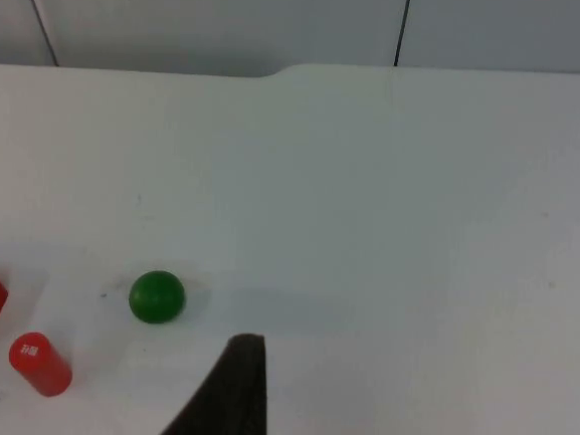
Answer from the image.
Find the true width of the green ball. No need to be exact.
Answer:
44 mm.
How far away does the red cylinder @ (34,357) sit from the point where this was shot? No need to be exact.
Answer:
432 mm.
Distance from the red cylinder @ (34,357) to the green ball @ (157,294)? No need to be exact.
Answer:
98 mm.
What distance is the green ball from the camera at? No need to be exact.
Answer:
487 mm.
